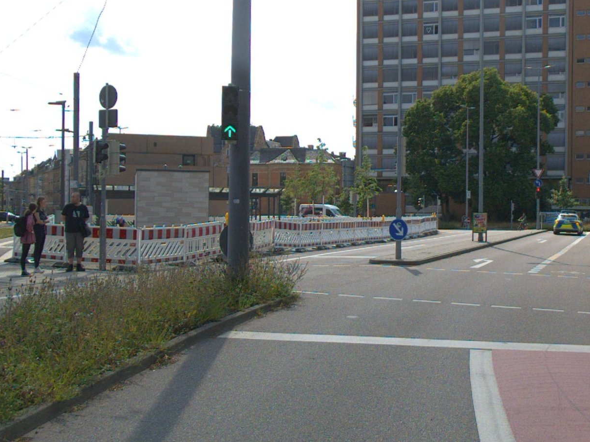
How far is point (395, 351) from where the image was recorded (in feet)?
28.0

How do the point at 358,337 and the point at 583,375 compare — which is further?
the point at 358,337

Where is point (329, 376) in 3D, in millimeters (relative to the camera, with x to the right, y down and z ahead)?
(316, 1368, 7295)

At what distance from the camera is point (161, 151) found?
67.9m

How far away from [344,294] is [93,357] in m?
7.70

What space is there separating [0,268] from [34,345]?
1481 cm

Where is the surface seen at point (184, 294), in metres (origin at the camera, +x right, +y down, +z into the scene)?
(-1.25, 0.80, 9.04)

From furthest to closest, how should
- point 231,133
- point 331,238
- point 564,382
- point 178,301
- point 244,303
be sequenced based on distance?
point 331,238, point 231,133, point 244,303, point 178,301, point 564,382

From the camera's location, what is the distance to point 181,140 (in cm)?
6822

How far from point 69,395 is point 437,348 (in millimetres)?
4342

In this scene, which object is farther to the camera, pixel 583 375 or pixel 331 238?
pixel 331 238

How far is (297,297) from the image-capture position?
42.0 feet

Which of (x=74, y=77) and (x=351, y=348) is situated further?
(x=74, y=77)

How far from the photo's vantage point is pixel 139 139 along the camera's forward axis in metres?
67.5

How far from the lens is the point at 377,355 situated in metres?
8.27

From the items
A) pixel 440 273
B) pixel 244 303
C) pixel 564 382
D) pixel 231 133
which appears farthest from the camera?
pixel 440 273

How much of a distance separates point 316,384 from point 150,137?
62567 mm

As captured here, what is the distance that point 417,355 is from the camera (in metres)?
8.43

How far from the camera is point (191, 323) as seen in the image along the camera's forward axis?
29.5 feet

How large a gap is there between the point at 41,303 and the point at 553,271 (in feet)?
51.3

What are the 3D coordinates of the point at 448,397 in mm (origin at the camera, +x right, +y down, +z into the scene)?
(1283, 1409, 6519)

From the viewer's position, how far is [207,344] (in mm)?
8713

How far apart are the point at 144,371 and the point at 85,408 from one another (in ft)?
4.61
